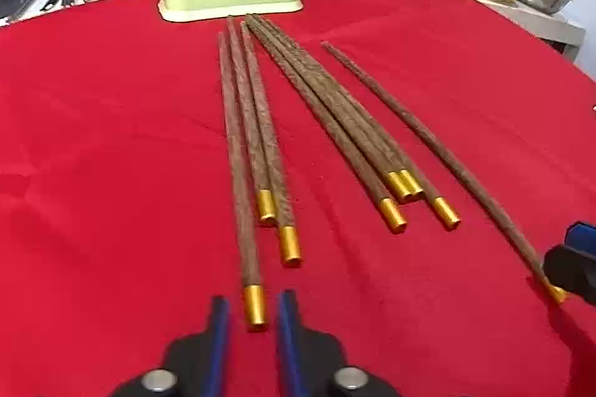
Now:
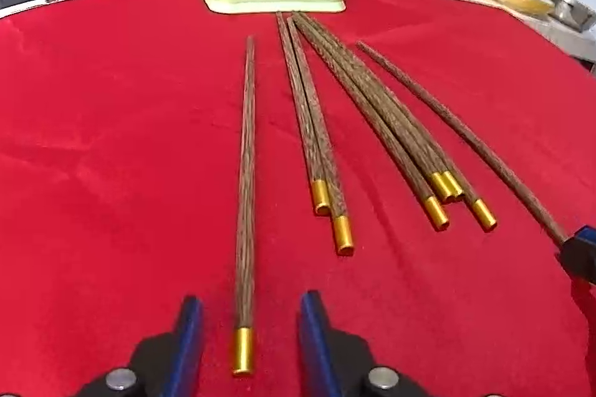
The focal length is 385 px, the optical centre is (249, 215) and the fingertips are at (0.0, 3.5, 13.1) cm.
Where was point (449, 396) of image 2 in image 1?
out of view
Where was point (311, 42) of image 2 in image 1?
[264, 45]
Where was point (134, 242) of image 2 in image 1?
[84, 266]
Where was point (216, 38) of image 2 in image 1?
[169, 48]
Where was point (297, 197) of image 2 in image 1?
[245, 208]
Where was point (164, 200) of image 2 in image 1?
[112, 222]
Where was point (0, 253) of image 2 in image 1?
out of view
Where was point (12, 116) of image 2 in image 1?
out of view
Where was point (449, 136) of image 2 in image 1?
[405, 133]
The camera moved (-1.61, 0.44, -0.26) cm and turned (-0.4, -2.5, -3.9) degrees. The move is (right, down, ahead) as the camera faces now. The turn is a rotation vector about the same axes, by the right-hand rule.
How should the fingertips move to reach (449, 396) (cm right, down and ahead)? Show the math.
Same point in image 1: out of view, so can't triangulate
Depth ≈ 11.4 cm
Right of the camera ≈ 7.2 cm
Down from the camera ≈ 6.5 cm
Offset = (right, down, depth) - fingertips = (7.2, 6.5, 11.4) - (0.0, 3.5, 13.1) = (7.2, 3.0, -1.7) cm
Between the fingers? no
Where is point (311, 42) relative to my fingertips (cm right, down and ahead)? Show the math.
Same point in image 1: (264, 45)
Lens distortion: too large to triangulate
Depth ≈ 28.3 cm
Right of the camera ≈ 5.0 cm
Down from the camera ≈ -13.8 cm
Offset = (right, down, depth) - fingertips = (5.0, -13.8, 28.3) - (0.0, 3.5, 13.1) = (5.0, -17.3, 15.2) cm
Between the fingers? no
